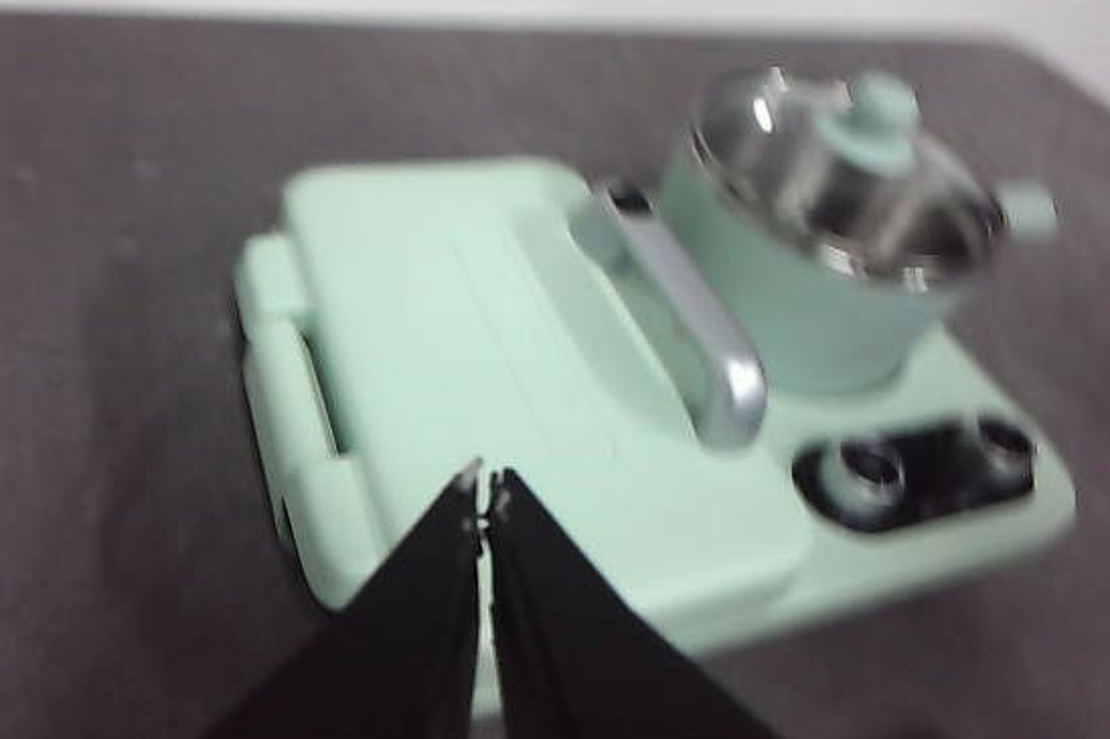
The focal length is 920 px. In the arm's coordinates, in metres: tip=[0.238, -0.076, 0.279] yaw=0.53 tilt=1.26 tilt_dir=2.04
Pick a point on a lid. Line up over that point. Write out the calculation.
Lid: pixel (831, 162)
Spot straight below the gripper: below the image
Gap right in the image ≈ 0.183 m
Gap up in the image ≈ 0.299 m
Image right, in the arm's axes = (cos(yaw), sin(yaw)) = (cos(0.53), sin(0.53)) = (0.863, 0.506)
Image up, in the arm's axes = (-sin(yaw), cos(yaw)) = (-0.506, 0.863)
Move = gap right × image right + gap up × image up = 0.183 × (0.863, 0.506) + 0.299 × (-0.506, 0.863) = (0.007, 0.351) m
Goal = tip + move = (0.238, -0.076) + (0.007, 0.351) = (0.245, 0.275) m
Length of the move = √(0.007² + 0.351²) = 0.351 m
Lined up already (within 0.02 m)? 0.351 ≥ 0.02, so no
